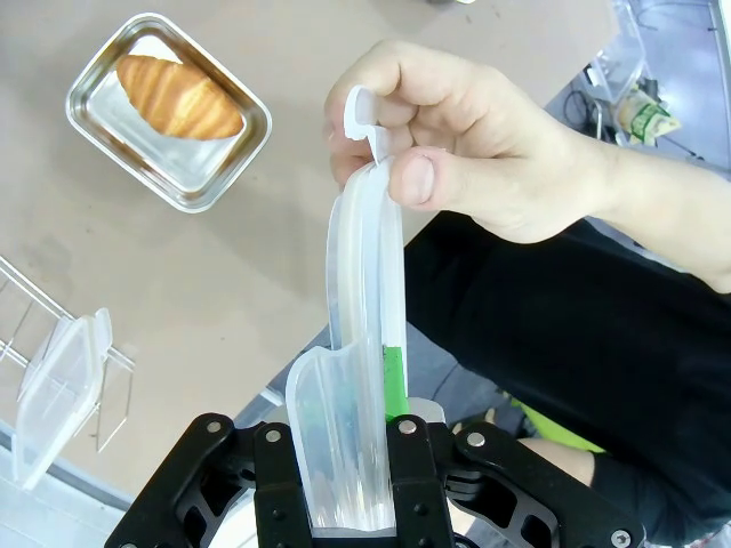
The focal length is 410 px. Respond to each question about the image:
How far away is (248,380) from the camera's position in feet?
1.724

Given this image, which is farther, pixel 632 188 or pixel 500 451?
pixel 632 188

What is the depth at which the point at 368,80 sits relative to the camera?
0.155 metres

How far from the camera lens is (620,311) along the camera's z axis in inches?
18.84

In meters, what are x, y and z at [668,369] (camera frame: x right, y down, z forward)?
(0.369, 0.105, 0.404)

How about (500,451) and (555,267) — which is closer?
(500,451)

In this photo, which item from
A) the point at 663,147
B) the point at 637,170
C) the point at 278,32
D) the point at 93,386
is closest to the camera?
the point at 637,170

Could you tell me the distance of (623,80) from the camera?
1728 mm

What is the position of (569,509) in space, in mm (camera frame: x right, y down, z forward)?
(44, 49, 73)

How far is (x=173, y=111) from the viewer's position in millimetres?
331

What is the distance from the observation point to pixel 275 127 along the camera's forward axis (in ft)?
1.394

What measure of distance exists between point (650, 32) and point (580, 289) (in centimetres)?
239.2

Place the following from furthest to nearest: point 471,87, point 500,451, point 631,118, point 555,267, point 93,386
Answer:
1. point 631,118
2. point 555,267
3. point 93,386
4. point 471,87
5. point 500,451

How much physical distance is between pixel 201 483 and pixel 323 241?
0.424 m

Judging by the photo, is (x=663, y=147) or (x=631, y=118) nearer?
(x=631, y=118)

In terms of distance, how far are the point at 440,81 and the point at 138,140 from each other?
0.339 metres

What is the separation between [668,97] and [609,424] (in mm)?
2521

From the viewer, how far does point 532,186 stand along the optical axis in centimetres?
16.9

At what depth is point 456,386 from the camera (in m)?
2.138

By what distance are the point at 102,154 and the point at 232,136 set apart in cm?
14.1

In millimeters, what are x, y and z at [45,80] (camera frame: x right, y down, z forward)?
(-320, -203, 290)

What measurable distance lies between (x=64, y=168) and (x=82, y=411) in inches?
9.51

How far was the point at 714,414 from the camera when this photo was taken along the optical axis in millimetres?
342
